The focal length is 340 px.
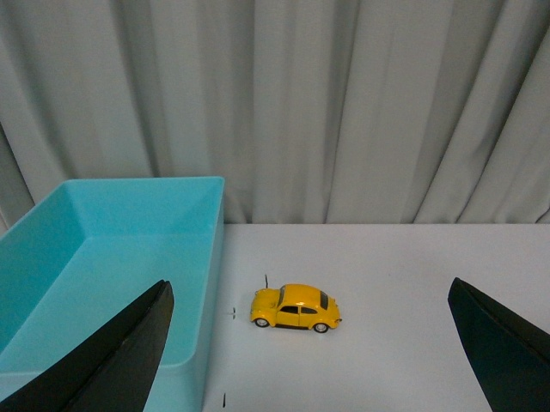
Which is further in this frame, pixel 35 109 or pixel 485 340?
pixel 35 109

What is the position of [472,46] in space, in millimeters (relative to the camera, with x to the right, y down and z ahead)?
(258, -215, 443)

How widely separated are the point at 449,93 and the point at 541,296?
305 millimetres

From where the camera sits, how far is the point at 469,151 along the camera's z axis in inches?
20.19

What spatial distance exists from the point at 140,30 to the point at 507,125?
0.516 meters

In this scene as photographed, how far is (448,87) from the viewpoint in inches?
18.54

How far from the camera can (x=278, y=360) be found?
372 millimetres

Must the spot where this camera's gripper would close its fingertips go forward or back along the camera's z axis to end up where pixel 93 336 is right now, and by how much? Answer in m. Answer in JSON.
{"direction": "back", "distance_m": 0.028}

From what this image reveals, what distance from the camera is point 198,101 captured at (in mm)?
466

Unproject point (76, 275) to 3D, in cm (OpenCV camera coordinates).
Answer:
(-27.5, 8.9, 47.3)

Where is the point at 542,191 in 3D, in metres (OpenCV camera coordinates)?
(0.449, -0.032, 0.569)

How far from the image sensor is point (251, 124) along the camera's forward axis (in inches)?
19.74

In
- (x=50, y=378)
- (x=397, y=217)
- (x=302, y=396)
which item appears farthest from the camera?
(x=397, y=217)

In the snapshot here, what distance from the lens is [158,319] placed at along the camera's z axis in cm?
8.9

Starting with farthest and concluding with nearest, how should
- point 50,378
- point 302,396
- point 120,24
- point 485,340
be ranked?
point 120,24 > point 302,396 > point 485,340 > point 50,378

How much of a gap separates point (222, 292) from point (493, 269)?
0.396 metres

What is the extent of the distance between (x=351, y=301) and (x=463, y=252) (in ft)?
0.732

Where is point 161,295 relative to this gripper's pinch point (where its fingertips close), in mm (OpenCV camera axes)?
(-39, 1, -11)

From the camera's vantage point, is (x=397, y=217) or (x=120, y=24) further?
(x=397, y=217)

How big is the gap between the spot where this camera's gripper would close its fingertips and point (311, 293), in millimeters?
310

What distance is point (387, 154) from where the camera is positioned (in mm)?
513

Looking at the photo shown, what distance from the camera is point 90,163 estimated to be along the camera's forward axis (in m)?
0.523

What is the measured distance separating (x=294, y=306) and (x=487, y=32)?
0.422 m

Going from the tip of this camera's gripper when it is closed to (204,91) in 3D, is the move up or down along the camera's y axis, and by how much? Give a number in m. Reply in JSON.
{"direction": "up", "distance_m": 0.182}

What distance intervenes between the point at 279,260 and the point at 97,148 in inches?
12.56

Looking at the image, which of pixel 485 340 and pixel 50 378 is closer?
pixel 50 378

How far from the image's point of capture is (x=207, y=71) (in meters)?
0.448
